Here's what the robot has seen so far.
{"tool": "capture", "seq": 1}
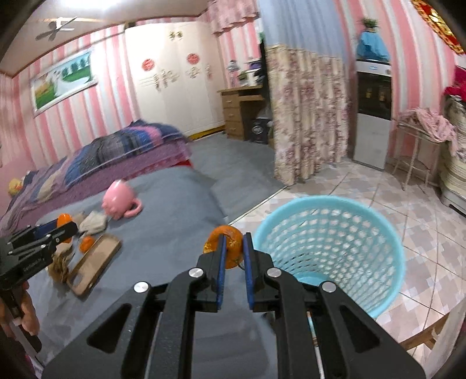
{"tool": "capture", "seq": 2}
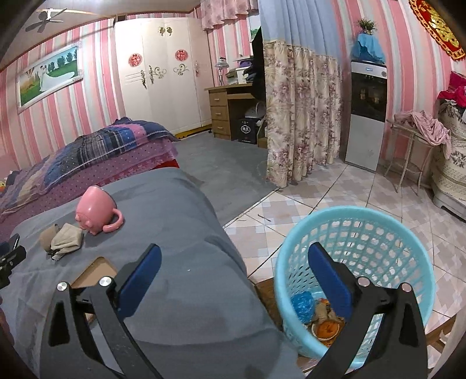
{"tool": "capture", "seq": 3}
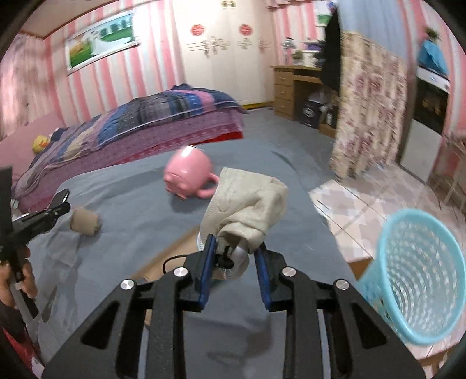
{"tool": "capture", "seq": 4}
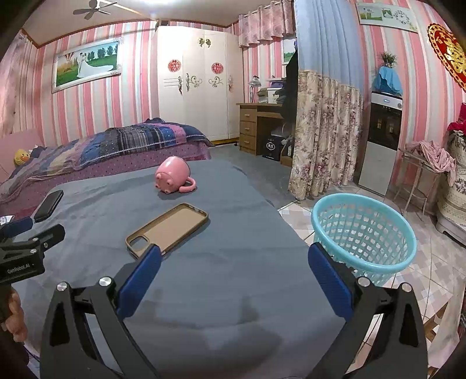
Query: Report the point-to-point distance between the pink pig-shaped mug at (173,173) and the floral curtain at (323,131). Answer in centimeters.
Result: 111 cm
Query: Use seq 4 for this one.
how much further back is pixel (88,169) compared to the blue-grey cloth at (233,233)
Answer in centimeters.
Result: 65 cm
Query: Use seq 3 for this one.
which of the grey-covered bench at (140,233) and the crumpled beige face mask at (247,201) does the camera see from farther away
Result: the grey-covered bench
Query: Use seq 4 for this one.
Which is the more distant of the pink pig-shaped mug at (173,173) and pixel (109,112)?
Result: pixel (109,112)
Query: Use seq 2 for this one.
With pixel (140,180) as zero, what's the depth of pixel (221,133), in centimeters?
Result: 199 cm
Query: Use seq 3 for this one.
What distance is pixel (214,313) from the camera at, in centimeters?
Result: 16 cm
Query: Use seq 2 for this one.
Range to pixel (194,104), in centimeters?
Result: 268 cm
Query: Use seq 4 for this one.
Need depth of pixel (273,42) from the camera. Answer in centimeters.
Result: 210 cm
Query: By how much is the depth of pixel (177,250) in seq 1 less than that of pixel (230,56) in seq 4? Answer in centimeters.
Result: 228 cm
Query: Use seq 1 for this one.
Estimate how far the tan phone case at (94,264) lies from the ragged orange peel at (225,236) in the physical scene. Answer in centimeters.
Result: 31 cm
